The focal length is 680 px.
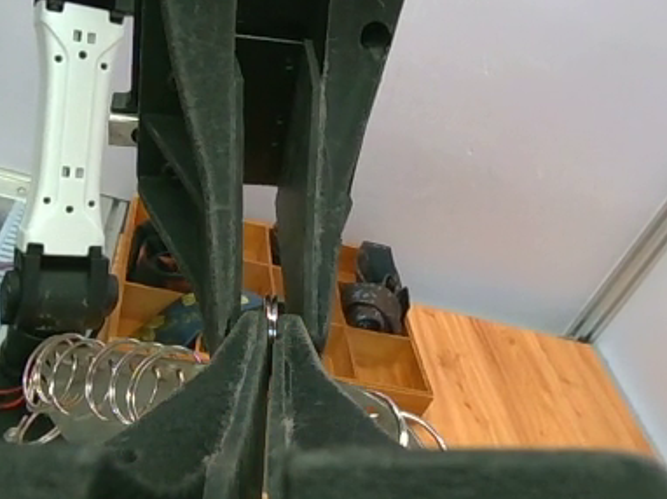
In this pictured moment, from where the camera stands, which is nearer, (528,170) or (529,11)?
(529,11)

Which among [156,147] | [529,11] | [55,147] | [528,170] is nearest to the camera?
[156,147]

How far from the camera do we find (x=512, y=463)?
0.111ft

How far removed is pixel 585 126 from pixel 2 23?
722mm

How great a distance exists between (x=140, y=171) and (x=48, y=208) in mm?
352

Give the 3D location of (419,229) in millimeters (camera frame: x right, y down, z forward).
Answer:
(120, -28, 959)

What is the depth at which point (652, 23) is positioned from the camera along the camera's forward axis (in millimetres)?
826

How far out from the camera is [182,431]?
3.25 inches

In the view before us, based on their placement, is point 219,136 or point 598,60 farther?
point 598,60

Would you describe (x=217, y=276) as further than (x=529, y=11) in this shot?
No

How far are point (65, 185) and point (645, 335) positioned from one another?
0.829m

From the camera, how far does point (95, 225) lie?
1.767 feet

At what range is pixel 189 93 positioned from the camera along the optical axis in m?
0.157

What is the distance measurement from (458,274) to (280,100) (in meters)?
0.851

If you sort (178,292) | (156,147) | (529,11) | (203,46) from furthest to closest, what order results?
(529,11) > (178,292) > (156,147) > (203,46)

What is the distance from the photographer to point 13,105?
0.789 meters

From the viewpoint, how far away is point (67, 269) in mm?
531

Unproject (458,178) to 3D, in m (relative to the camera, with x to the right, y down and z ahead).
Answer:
(0.166, -0.095, 0.919)

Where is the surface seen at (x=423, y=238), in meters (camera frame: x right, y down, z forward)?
(0.126, -0.016, 0.970)

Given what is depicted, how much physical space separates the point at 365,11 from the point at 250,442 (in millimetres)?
122

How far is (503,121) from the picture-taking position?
34.60 inches

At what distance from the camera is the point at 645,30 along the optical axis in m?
0.831

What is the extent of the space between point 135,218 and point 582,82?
1.898ft
